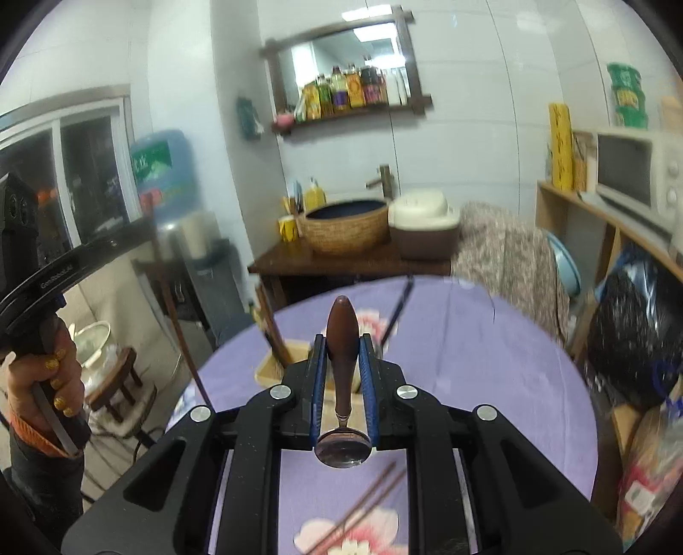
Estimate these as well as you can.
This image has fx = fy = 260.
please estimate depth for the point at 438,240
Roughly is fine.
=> The depth is 0.75 m.
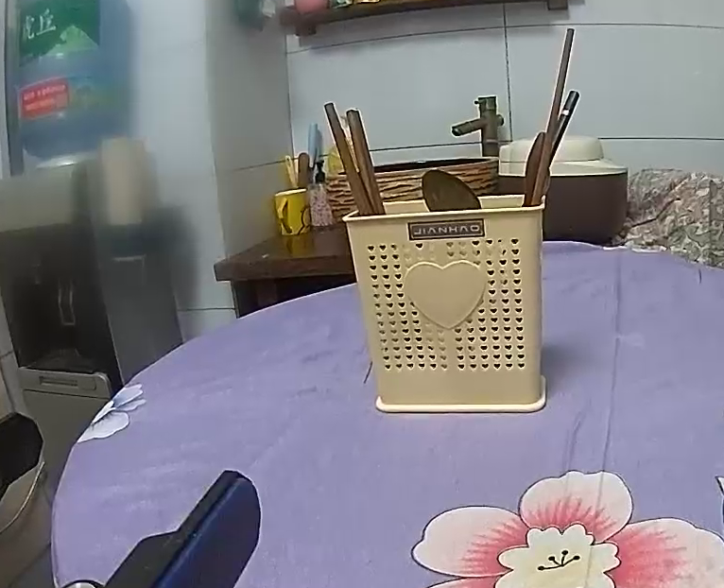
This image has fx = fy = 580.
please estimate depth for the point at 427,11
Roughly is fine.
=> The depth is 1.37 m.
